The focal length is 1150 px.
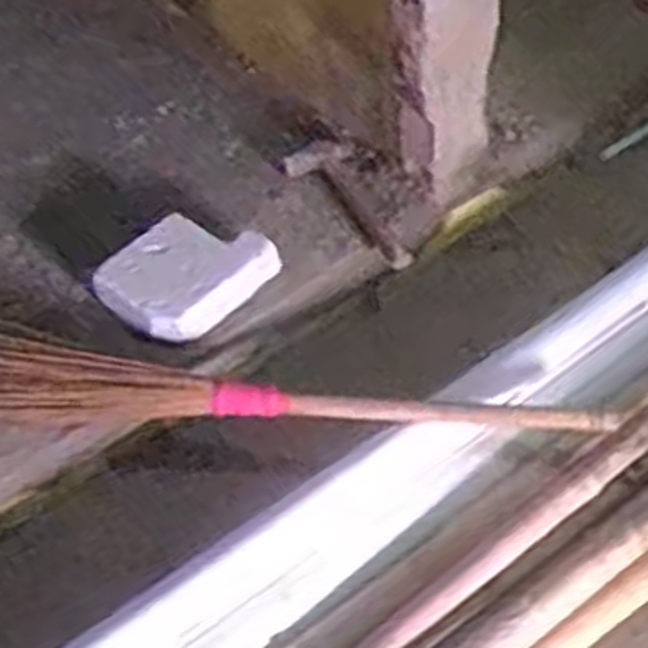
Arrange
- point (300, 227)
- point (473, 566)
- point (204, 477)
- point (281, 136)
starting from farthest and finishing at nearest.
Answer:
point (281, 136)
point (300, 227)
point (204, 477)
point (473, 566)

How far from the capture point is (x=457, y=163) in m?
2.035

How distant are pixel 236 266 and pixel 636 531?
73.7 centimetres

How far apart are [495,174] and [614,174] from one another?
1.016ft

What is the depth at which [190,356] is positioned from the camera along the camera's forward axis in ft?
6.012

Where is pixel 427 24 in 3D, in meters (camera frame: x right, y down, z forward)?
(0.158, -0.458, 1.745)

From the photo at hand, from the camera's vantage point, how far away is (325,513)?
1.642m

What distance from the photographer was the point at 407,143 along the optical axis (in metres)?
1.989

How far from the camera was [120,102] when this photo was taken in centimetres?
222.6

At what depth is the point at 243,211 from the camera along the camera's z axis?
223.8 cm

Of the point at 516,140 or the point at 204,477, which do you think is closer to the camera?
the point at 204,477

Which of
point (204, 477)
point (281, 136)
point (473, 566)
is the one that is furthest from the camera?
point (281, 136)

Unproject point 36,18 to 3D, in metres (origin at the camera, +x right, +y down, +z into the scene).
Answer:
(-0.530, -0.564, 2.149)

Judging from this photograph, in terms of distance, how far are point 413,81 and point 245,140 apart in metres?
0.436

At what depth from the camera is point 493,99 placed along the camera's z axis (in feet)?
6.541

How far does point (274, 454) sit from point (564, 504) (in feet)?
1.457

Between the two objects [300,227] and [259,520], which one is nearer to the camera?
[259,520]

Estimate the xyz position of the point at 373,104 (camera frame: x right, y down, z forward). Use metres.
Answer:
(0.088, -0.387, 2.020)

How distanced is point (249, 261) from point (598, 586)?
29.10 inches

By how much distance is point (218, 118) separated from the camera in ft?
7.166

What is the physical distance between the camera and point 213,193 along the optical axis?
2.244m

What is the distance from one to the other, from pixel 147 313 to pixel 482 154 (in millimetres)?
678

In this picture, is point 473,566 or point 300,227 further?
point 300,227
